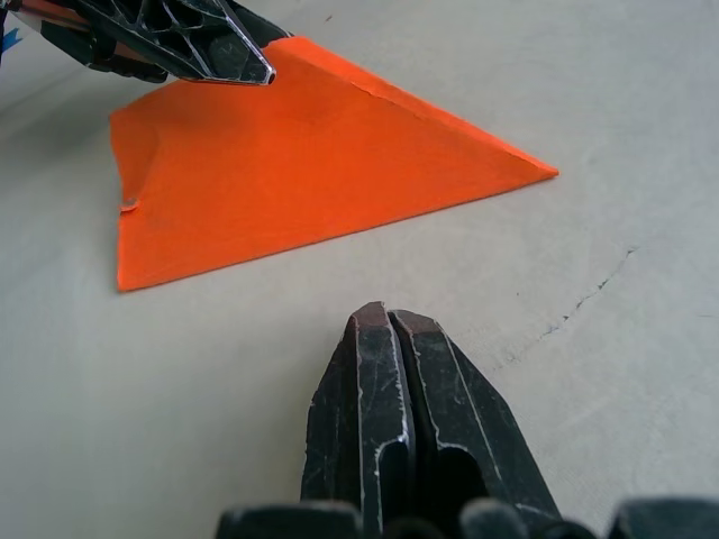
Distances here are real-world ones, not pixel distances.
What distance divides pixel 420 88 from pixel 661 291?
0.346 feet

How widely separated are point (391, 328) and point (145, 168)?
0.445ft

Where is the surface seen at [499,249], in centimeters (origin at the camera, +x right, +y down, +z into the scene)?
(3.6, -0.4, 11.4)

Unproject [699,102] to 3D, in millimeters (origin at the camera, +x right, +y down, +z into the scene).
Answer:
(93, -45, 120)

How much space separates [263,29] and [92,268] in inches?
4.35

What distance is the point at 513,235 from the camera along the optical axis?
116 mm

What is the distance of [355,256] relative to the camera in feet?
0.41

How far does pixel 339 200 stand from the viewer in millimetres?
137

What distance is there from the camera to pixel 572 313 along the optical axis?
10.4cm

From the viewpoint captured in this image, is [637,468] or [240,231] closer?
[637,468]

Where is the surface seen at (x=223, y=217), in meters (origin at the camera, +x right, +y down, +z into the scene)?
(-0.046, -0.017, 0.148)

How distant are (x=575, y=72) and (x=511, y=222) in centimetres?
6.4

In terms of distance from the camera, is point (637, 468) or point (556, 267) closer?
point (637, 468)

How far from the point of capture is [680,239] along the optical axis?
4.08 inches

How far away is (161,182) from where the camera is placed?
0.16 meters

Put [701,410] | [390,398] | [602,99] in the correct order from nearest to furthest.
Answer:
[390,398] < [701,410] < [602,99]

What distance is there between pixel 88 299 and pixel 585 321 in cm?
16.3

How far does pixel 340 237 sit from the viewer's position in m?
0.13

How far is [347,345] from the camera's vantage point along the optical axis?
77 millimetres

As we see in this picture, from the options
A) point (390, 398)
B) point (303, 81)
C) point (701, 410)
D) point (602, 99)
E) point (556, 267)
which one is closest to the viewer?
point (390, 398)

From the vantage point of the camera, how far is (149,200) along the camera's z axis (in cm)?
16.2

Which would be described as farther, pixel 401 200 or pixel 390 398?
pixel 401 200

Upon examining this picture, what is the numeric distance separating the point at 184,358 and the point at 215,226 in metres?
0.04
